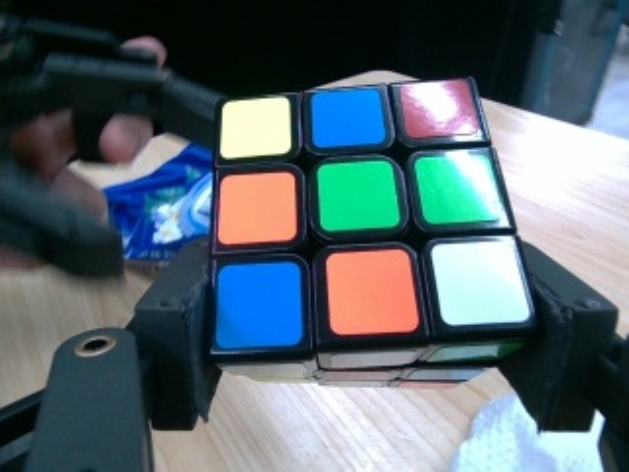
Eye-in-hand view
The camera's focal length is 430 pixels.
camera depth of pixel [626, 97]:
6.9 ft
pixel [266, 150] range from camera:
0.3 ft
farther of pixel [366, 32] and pixel [624, 103]:
Pixel [624, 103]
distance pixel [626, 97] to pixel [407, 107]:
8.6 ft
far object pixel [407, 107] vs pixel [79, 374]:
Pixel [407, 107]
pixel [419, 56] depth from viewpoint:
4.5 ft
